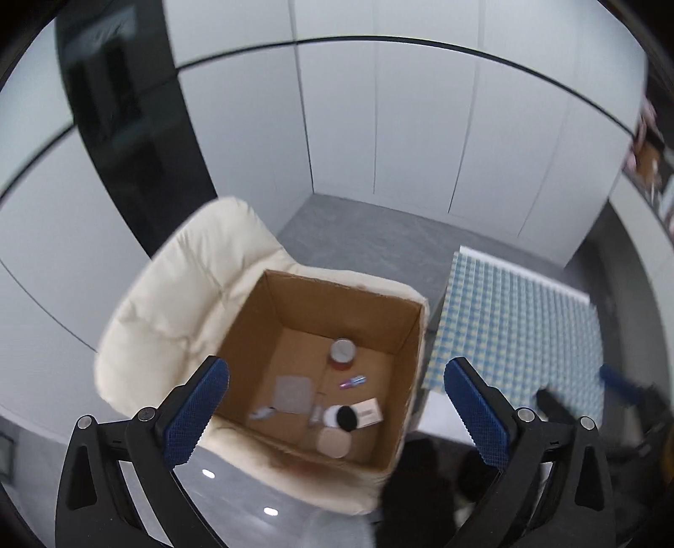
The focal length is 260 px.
From the viewpoint of this photo, point [327, 356] is 56.4 cm away.
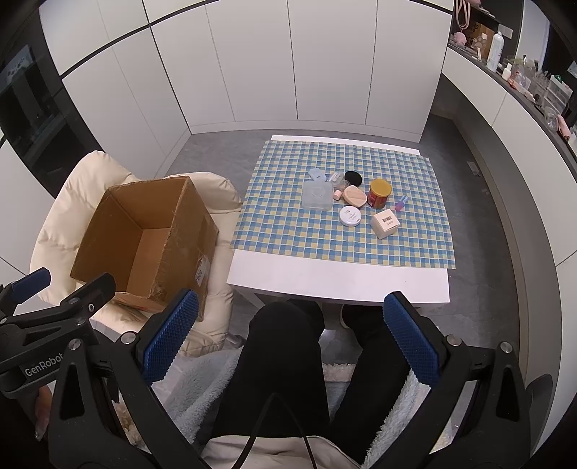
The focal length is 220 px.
From the viewpoint of this photo, point [155, 357] is 6.2 cm away.
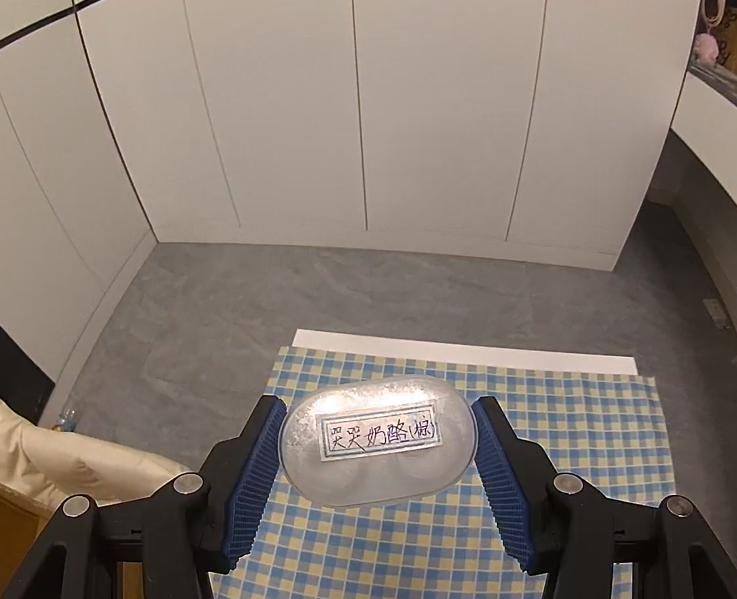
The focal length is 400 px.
From the viewpoint of this photo, point [65, 392] is 101.7 cm away.
